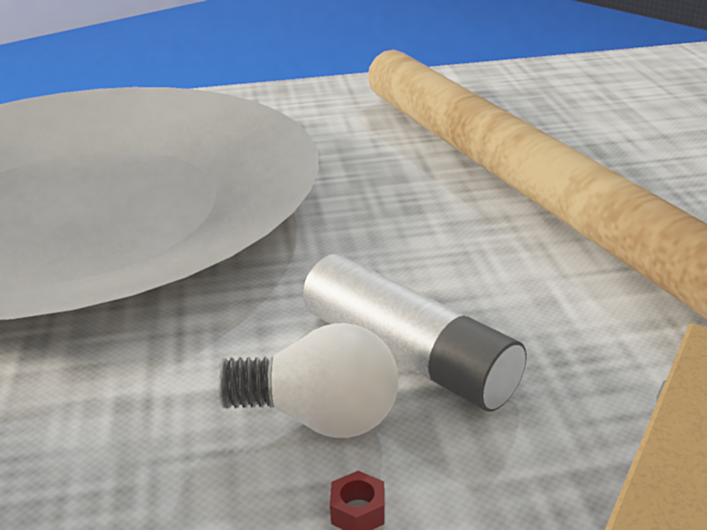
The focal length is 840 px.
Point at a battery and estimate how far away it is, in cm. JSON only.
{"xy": [419, 331], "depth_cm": 23.4}
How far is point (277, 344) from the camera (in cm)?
26.2
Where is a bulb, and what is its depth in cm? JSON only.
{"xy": [319, 381], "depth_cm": 20.9}
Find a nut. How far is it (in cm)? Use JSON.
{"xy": [354, 491], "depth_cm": 20.5}
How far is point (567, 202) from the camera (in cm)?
30.1
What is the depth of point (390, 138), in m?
0.396
